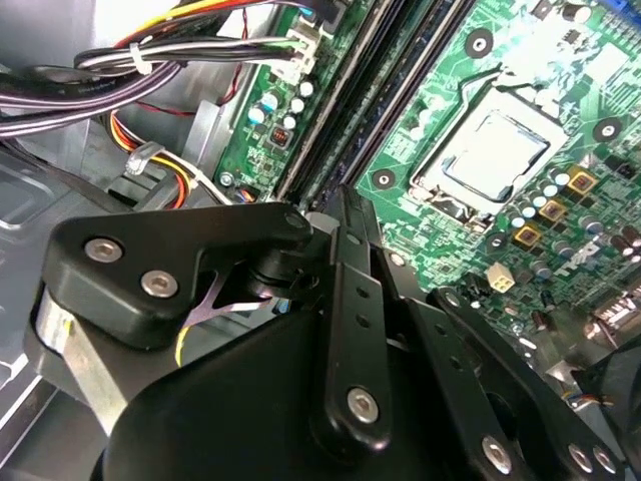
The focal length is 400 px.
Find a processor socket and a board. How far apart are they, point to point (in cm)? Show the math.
Processor socket: at (499, 142), depth ≈ 18.7 cm
Board: at (595, 87), depth ≈ 17.4 cm
Gap across the image ≈ 4.3 cm
Depth gap = 18.7 − 17.4 = 1.3 cm
Straight-line distance = √(gap across the image² + depth gap²) = √(4.3² + 1.3²) = 4.5 cm
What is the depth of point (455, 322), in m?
0.115
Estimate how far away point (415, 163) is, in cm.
20.3
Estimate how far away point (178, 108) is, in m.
0.215
